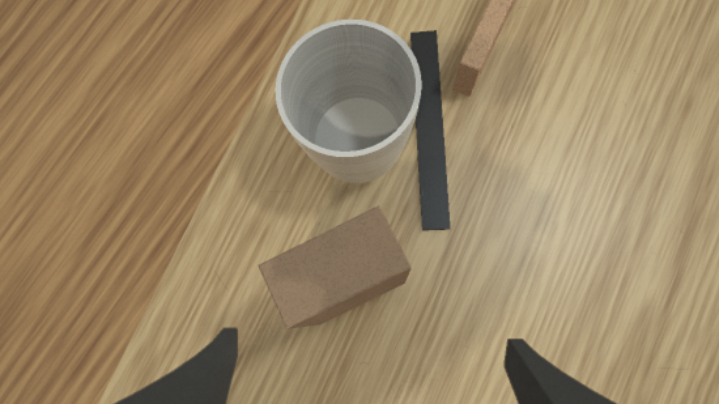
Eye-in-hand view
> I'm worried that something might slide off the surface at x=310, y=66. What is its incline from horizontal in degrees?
86°
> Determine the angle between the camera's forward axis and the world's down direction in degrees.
12°
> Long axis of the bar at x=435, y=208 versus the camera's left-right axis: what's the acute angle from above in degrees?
88°
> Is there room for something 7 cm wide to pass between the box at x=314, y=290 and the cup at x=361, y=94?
no
